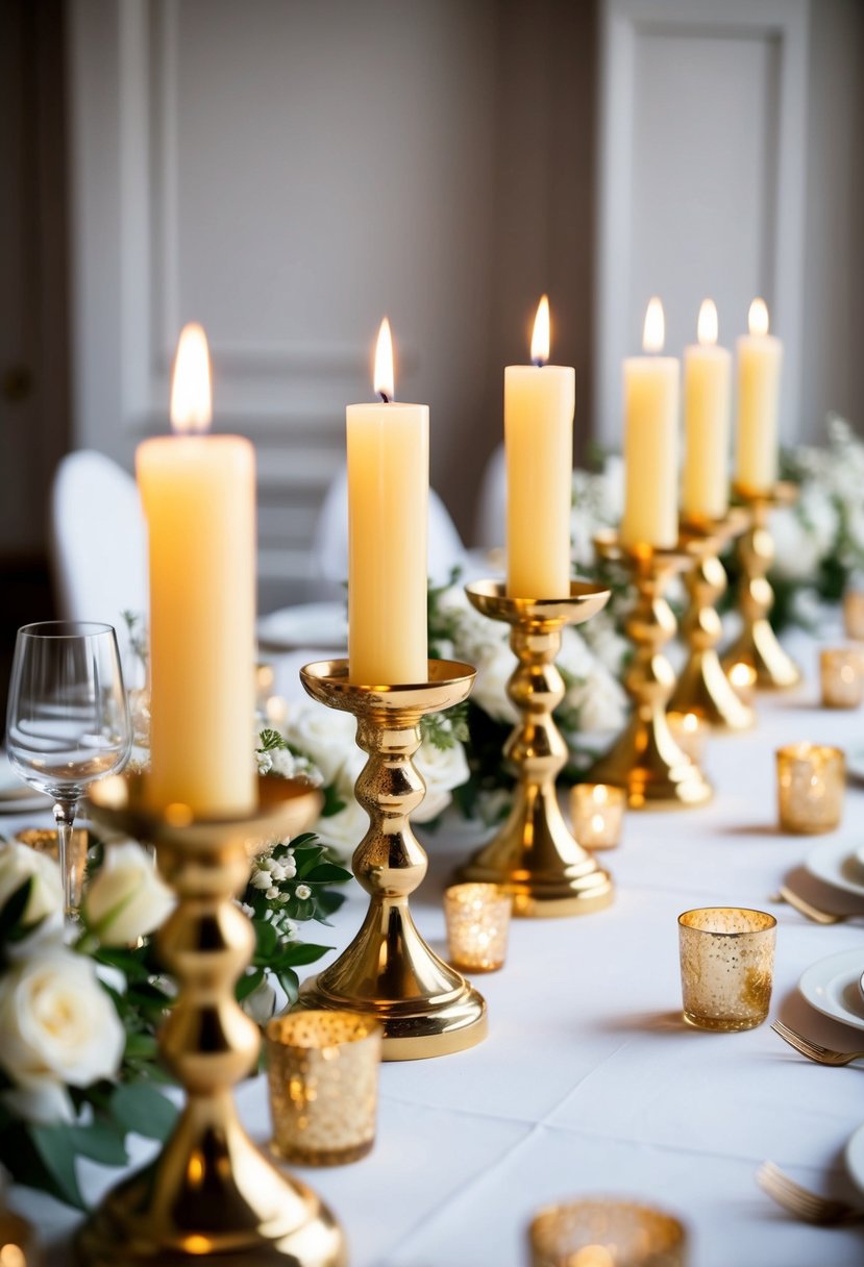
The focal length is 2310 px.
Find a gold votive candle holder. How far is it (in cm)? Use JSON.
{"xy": [323, 1085], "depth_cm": 109.8}
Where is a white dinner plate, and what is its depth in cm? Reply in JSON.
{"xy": [305, 627], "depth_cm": 249.5}
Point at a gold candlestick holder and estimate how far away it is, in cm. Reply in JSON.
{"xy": [393, 873], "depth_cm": 128.5}
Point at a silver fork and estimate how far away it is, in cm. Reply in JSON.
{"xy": [805, 1198], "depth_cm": 108.2}
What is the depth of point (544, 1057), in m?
1.26
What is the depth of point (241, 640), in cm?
98.6
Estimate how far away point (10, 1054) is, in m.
1.00
